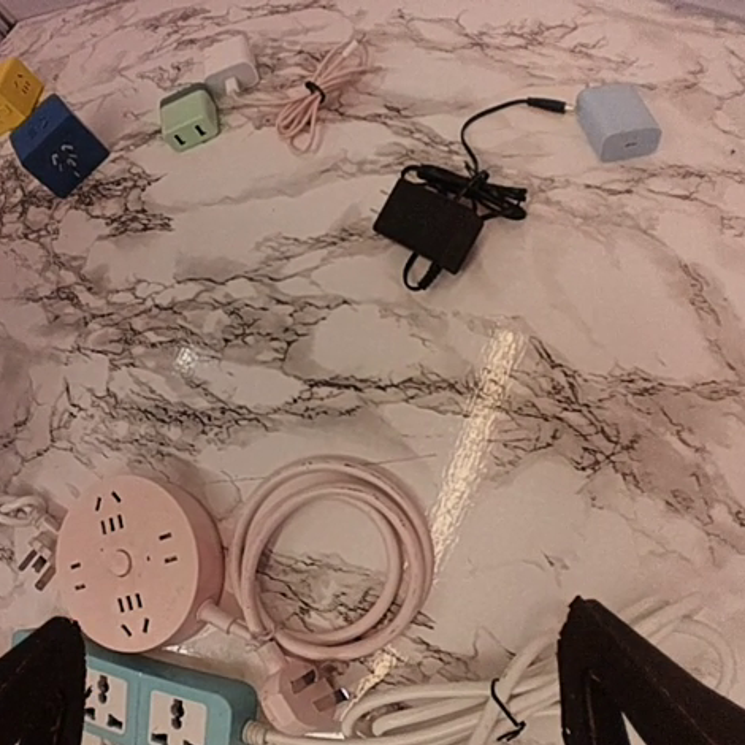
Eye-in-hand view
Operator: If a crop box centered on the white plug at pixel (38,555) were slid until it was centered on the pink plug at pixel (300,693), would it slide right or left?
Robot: Right.
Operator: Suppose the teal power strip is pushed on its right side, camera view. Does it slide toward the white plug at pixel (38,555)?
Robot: Yes.
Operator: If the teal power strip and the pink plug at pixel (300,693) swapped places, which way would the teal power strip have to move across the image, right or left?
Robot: Right.
